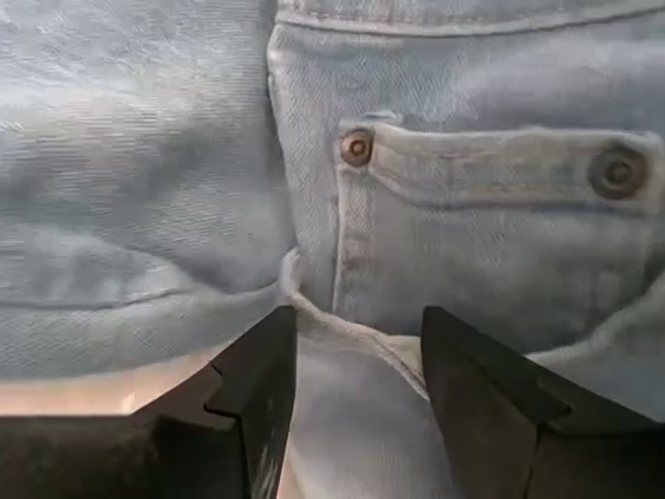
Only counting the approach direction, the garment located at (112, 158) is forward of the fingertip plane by 0.5 inches.
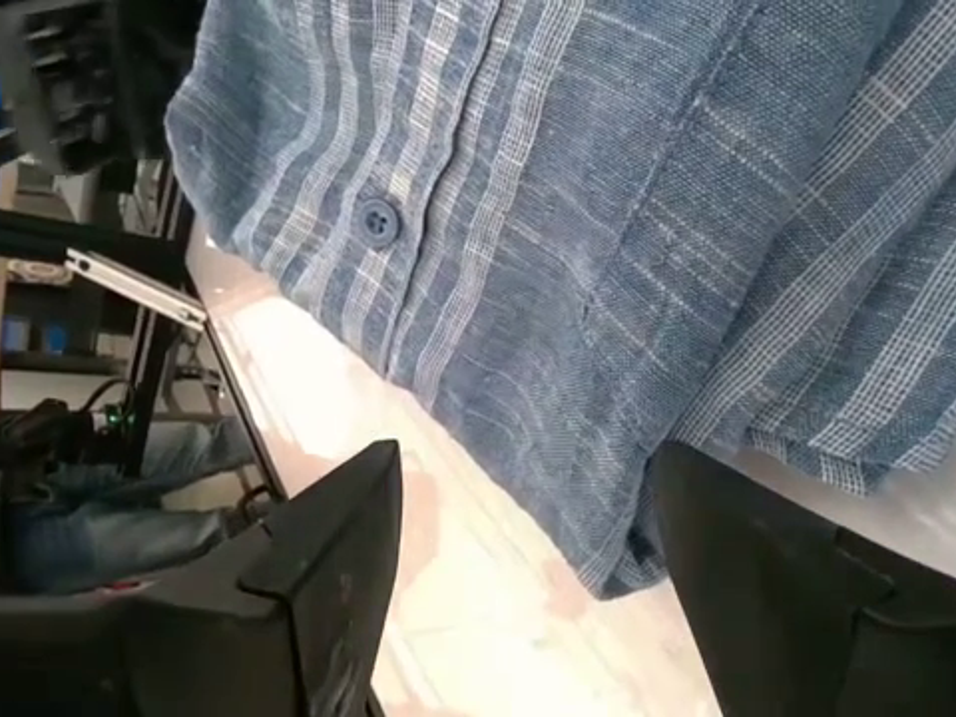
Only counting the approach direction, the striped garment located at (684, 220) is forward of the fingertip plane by 1.0 inches.
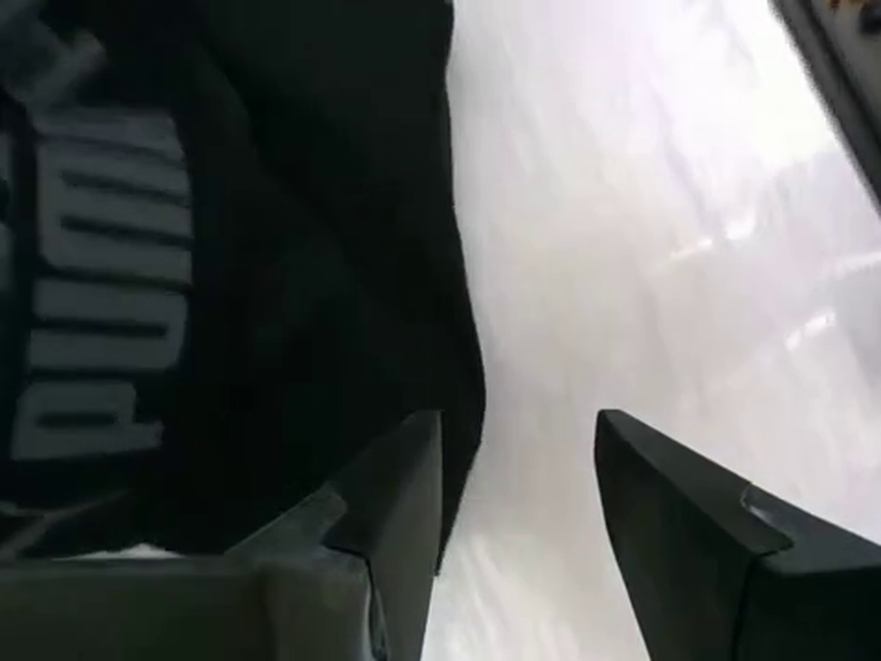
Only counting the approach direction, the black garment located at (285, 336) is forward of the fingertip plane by 2.8 inches.
